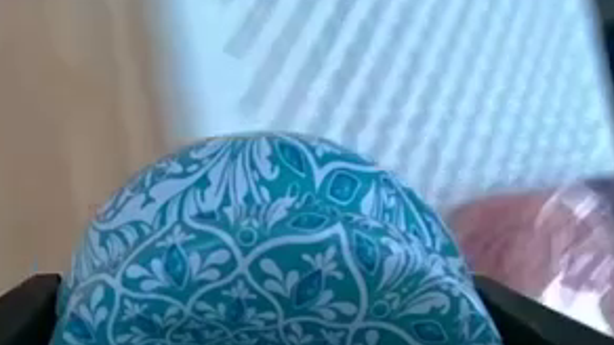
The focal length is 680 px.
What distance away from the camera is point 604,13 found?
2659mm

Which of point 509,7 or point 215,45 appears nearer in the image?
point 215,45

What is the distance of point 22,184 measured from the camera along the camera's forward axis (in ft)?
0.93

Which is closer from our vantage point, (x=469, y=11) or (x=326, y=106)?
(x=326, y=106)

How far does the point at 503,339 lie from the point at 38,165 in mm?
246

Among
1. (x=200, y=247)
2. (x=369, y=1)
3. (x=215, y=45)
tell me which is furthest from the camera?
(x=369, y=1)

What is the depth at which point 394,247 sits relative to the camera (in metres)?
0.08

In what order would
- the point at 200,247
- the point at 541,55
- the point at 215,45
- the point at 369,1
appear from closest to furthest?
the point at 200,247
the point at 215,45
the point at 369,1
the point at 541,55

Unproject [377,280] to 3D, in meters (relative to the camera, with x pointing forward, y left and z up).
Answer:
(0.078, -0.008, -0.012)

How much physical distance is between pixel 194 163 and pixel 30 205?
22.7 centimetres

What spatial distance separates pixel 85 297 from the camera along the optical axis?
0.08 metres

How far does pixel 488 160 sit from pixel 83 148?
6.94 inches

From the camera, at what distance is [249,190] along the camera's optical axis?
7.9 centimetres

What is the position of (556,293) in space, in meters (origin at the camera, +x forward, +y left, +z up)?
(0.192, -0.065, -0.032)

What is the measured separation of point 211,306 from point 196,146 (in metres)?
0.02

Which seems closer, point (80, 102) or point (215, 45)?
point (215, 45)

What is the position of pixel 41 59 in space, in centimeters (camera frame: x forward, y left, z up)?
(29.9, 12.2, 5.2)

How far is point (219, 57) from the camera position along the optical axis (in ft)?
0.57

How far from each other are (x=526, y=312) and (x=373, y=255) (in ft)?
0.10

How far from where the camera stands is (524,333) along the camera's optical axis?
0.09 metres

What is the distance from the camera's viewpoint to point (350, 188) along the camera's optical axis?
84mm

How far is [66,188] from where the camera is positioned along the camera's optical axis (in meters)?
0.30

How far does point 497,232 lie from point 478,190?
0.129 ft
